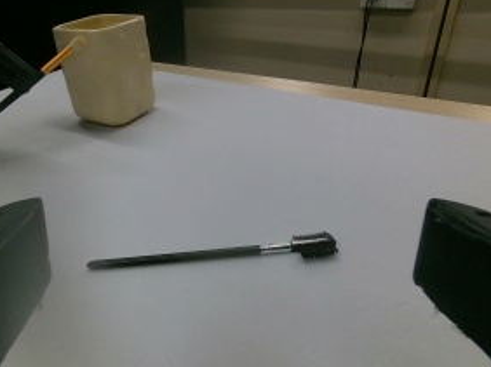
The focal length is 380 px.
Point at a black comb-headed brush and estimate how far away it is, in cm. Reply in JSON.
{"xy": [316, 246], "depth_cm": 24.1}
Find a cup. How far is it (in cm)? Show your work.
Location: (108, 68)
Opposite edges: (64, 81), (151, 59)
Size in pixels = √((151 - 64)² + (81 - 59)²) = 90 px
Real size ≈ 10.1 cm
Distance from the camera = focal length · real size / size in pixels = 380 · 10.1 / 90 = 42.6 cm
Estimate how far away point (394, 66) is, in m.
1.36
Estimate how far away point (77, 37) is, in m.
0.39
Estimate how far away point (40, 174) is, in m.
0.36
